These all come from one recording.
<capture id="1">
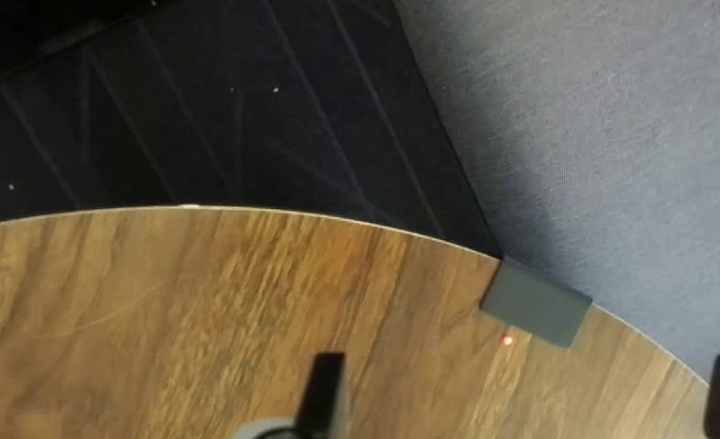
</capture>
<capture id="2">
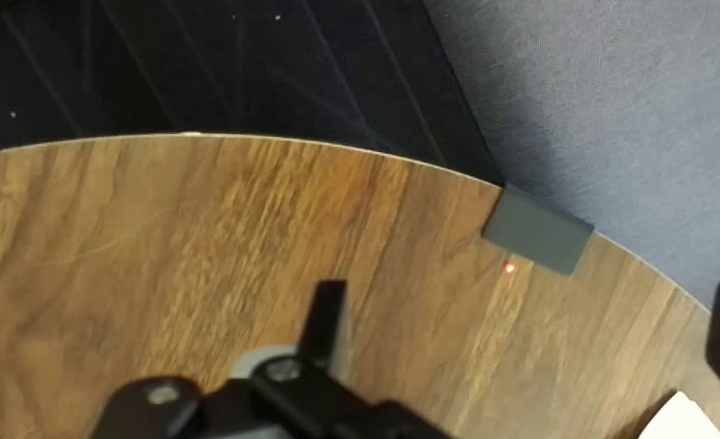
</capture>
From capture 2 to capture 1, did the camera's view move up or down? up
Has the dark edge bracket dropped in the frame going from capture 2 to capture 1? yes
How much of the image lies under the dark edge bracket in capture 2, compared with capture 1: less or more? more
